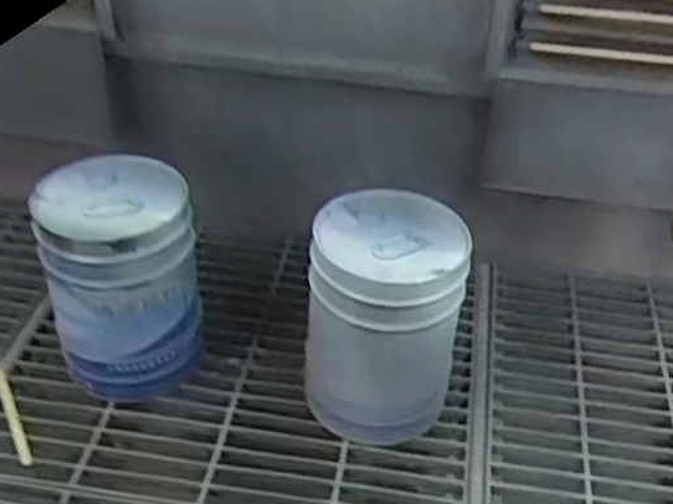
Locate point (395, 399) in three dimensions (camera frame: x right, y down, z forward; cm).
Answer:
(10.2, 25.4, 146.0)

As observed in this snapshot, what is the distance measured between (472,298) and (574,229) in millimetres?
278

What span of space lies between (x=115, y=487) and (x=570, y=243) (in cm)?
105.4

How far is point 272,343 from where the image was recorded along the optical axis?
173.1cm

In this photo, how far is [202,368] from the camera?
64.05 inches

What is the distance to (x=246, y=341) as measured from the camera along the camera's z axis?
1.738 meters

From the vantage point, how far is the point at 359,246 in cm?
139.3

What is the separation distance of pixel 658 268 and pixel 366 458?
0.813 metres

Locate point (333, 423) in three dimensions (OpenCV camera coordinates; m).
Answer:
(-0.004, 0.306, 1.510)

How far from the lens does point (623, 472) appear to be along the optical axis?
4.909ft

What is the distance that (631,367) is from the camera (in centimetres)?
171.0

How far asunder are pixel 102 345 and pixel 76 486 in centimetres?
24.1

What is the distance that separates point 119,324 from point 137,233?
0.544 ft

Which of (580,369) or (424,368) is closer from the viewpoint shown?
(424,368)

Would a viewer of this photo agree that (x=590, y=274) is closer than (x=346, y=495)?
No

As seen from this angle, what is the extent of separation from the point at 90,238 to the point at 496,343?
2.706 ft

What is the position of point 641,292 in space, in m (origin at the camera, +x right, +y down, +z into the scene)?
(0.671, 0.089, 1.854)

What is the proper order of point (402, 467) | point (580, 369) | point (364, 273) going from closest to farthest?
point (364, 273), point (402, 467), point (580, 369)

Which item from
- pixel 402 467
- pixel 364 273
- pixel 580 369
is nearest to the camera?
pixel 364 273

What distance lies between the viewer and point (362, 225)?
144.2cm

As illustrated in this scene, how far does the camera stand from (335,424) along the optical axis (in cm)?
150.7

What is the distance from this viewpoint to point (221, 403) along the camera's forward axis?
5.197 feet

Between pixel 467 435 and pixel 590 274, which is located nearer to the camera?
pixel 467 435
